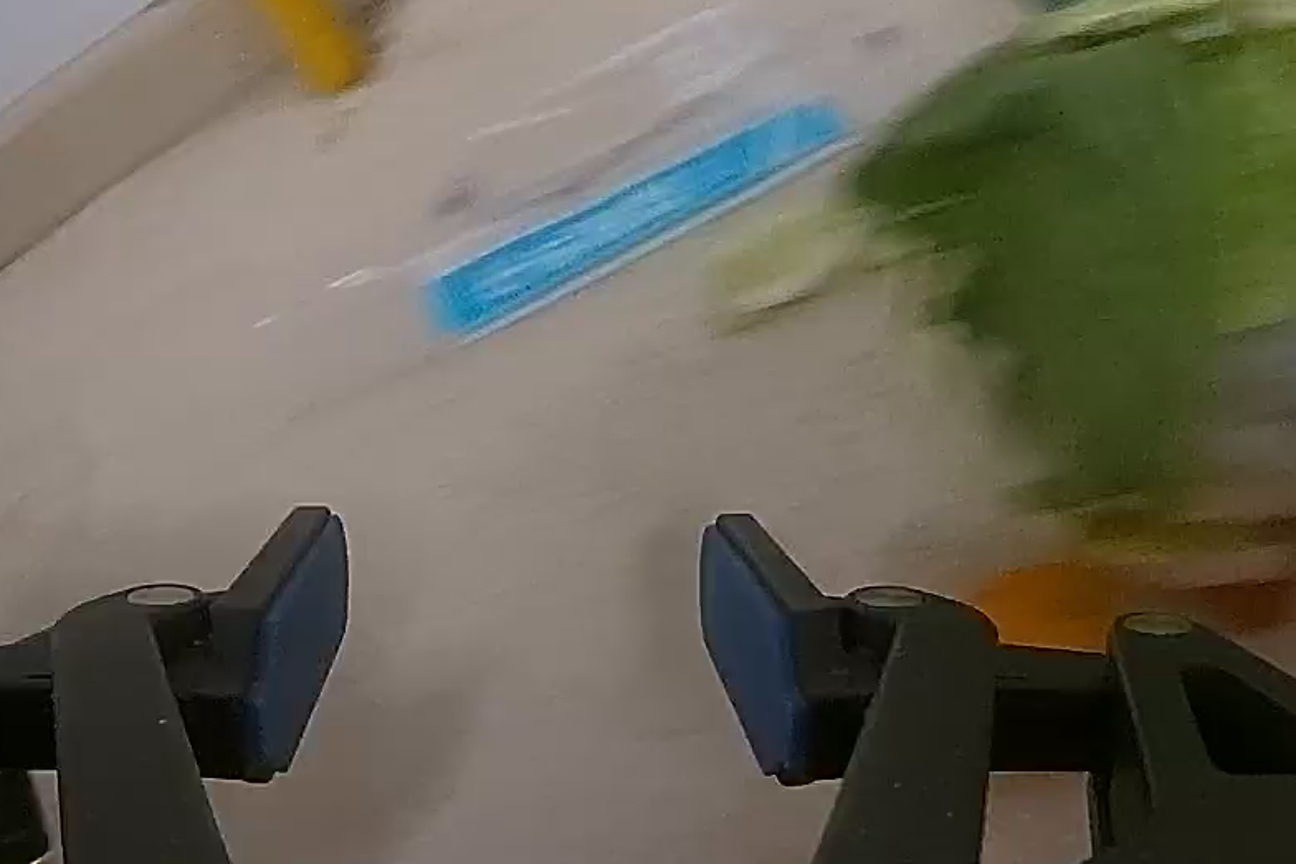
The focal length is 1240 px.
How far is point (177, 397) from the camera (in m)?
0.326
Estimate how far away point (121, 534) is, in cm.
29.8
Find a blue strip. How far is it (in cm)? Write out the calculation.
Location: (581, 246)
Edges: (429, 319), (842, 113)
Span in pixels = √((842 - 429)² + (319 - 113)²) = 462 px
Physical span ≈ 11.9 cm
Depth = focal length · physical span / span in pixels = 1240 · 11.9 / 462 = 31.9 cm
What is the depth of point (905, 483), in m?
0.237
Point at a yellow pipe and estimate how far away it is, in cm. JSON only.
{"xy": [314, 45], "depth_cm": 39.3}
